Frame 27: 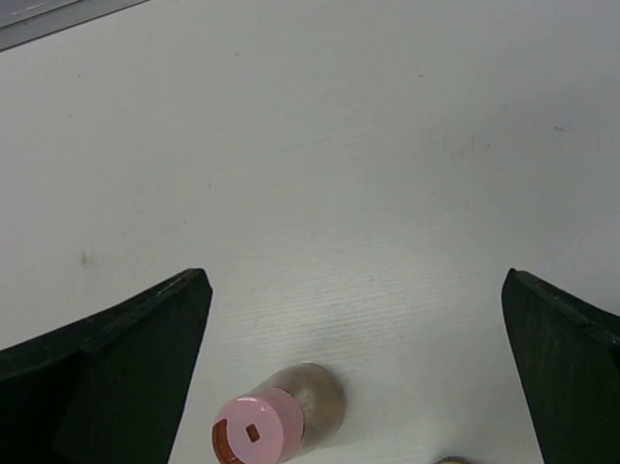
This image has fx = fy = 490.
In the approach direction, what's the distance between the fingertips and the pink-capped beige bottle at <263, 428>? 0.010 metres
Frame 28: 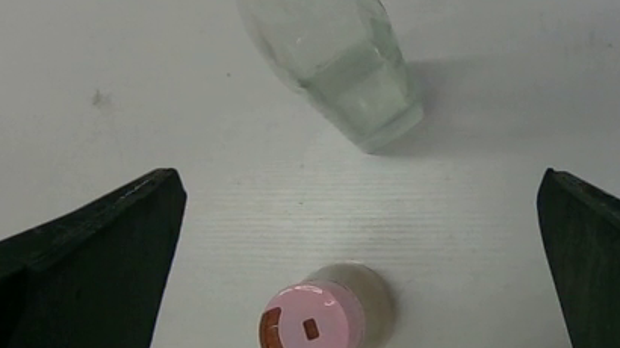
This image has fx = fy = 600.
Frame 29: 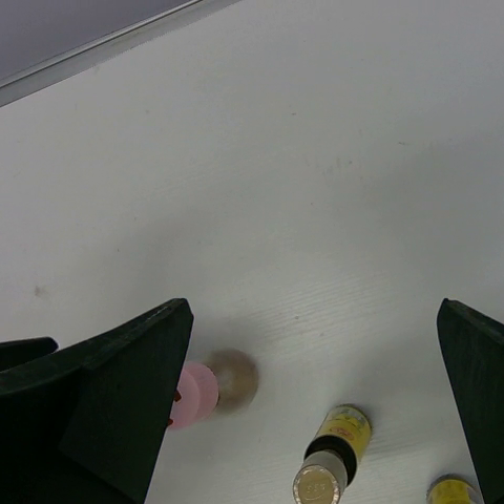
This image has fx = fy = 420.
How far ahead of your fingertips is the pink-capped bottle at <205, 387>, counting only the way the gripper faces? 0.045 metres
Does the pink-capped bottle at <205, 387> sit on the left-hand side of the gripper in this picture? yes
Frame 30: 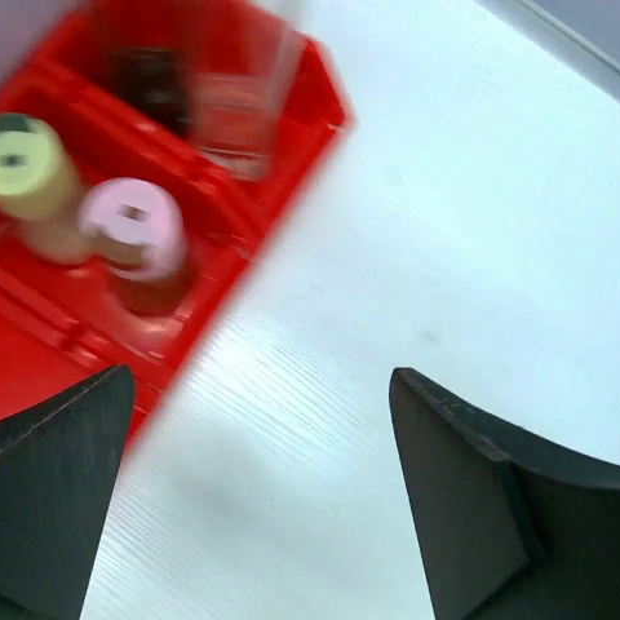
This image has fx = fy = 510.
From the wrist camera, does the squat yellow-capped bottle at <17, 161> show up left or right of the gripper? left
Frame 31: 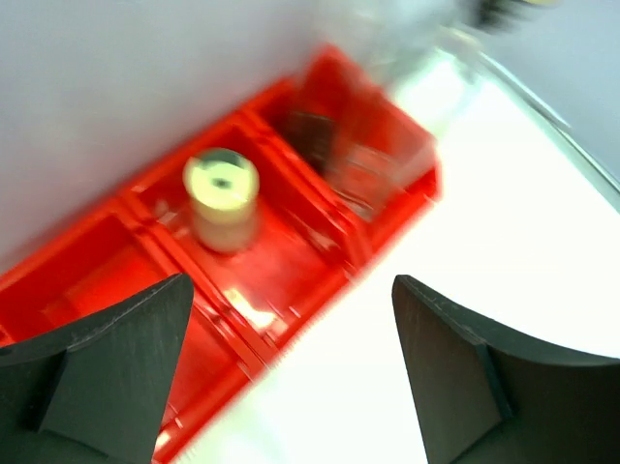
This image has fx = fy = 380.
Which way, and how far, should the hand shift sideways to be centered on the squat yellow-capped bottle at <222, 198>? left by 0.054 metres
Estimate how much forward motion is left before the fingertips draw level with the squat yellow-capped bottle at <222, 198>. 0.108 metres
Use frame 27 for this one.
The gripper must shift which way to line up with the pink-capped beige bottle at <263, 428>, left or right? left
